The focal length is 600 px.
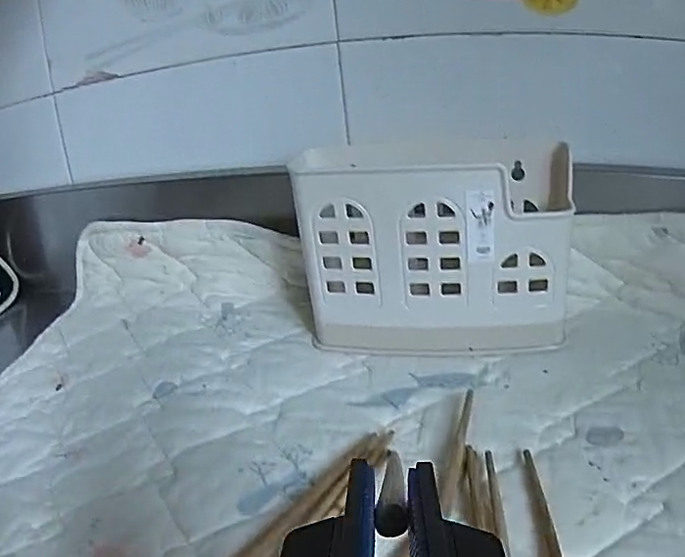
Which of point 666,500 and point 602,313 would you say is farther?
point 602,313

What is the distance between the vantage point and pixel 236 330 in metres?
0.504

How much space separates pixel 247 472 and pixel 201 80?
1.192 feet

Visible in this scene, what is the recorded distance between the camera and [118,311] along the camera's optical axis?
1.855 feet

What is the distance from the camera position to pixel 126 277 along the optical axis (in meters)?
0.596

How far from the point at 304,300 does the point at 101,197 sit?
0.850 ft

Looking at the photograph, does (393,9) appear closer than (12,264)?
Yes

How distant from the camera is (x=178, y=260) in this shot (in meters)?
0.577

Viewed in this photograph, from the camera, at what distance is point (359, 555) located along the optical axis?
8.7 centimetres

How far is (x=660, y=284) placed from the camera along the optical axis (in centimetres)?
44.1

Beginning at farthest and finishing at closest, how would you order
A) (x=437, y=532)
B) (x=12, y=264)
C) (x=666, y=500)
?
1. (x=12, y=264)
2. (x=666, y=500)
3. (x=437, y=532)

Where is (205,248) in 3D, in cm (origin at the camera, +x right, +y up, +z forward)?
(-13.1, 3.0, 56.3)

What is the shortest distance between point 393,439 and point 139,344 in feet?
0.846

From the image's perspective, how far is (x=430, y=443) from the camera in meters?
0.348

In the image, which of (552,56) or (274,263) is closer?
(552,56)

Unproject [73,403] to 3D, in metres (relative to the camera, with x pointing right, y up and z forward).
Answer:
(-0.211, -0.094, 0.430)

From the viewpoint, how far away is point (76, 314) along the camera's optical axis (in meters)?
0.572

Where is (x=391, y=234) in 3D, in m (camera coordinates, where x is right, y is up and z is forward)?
(0.033, 0.030, 0.406)

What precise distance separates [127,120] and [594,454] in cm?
52.0

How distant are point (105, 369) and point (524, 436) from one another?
33.3 centimetres

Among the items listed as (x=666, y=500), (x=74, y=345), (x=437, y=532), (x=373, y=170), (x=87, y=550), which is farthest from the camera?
(x=74, y=345)

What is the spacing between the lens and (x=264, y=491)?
1.070ft

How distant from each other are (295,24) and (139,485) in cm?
38.2
